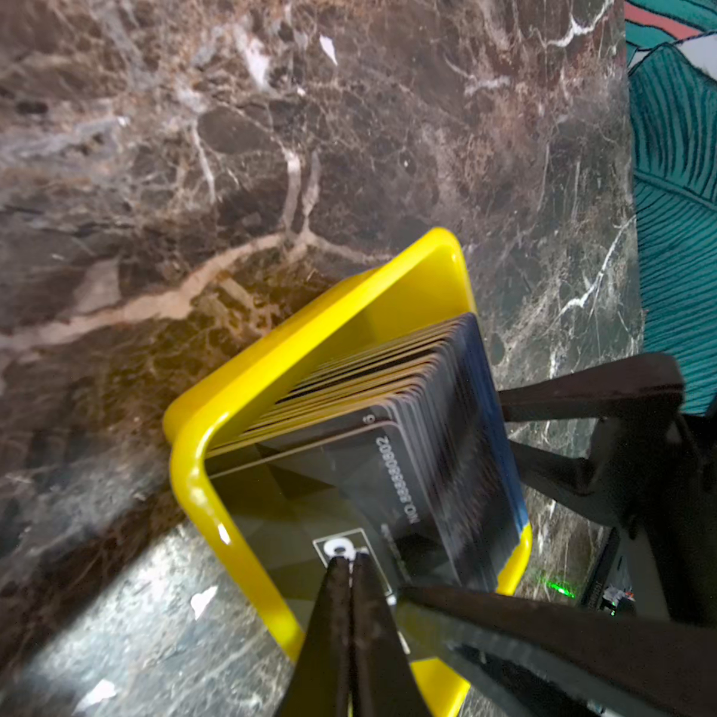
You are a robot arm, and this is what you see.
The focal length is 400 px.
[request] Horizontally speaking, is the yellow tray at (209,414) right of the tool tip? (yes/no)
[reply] no
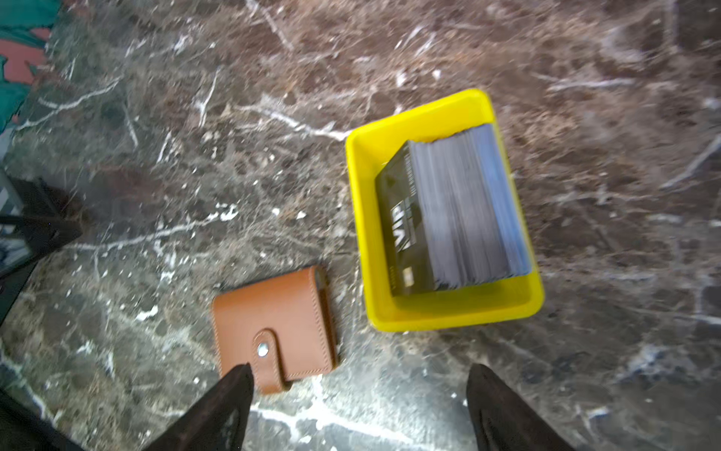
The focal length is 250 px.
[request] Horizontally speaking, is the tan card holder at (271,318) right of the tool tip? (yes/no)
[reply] no
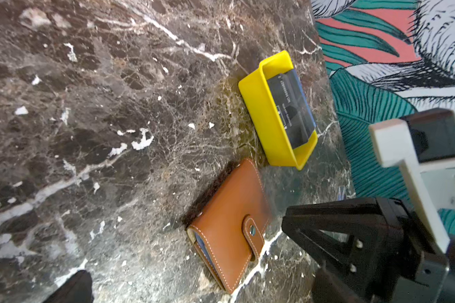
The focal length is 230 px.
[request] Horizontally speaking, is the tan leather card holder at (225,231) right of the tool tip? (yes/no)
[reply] yes
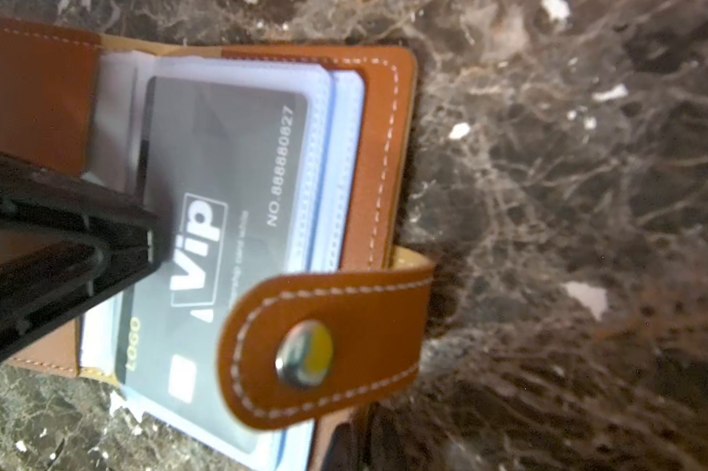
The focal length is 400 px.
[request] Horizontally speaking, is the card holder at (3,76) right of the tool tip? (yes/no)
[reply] no
